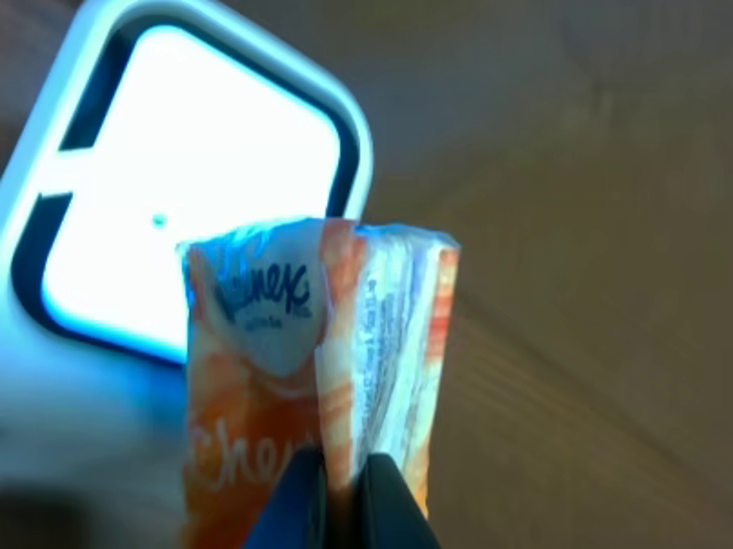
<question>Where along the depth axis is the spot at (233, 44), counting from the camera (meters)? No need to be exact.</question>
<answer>0.16 m, roughly.</answer>
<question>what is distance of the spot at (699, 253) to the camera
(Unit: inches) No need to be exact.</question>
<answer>The camera is 11 in from the spot at (699, 253).</answer>
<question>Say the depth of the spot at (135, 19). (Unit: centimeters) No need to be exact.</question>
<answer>Roughly 14 cm from the viewpoint.</answer>
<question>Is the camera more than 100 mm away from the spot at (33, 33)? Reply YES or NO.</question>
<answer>YES.</answer>
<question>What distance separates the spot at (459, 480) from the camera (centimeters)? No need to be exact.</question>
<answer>About 27 cm from the camera.</answer>
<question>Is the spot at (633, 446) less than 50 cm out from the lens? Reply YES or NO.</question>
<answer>YES.</answer>
